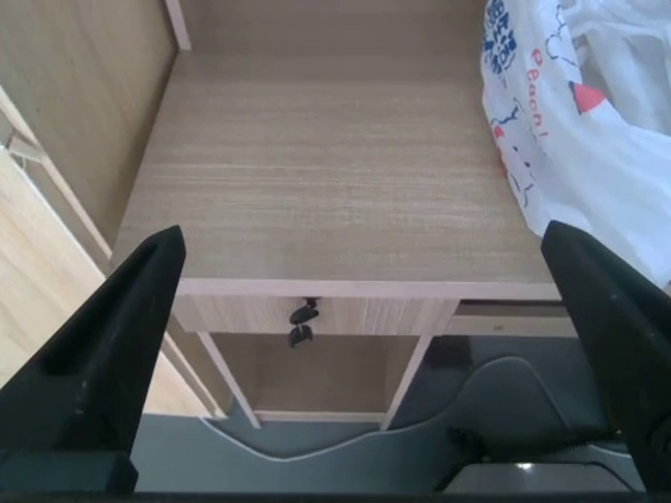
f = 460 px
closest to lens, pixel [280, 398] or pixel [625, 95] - Pixel [625, 95]
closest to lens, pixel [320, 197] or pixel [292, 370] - Pixel [320, 197]
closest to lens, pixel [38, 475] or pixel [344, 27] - Pixel [38, 475]
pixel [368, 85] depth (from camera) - 50.3 cm
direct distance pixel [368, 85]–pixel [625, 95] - 24.9 cm
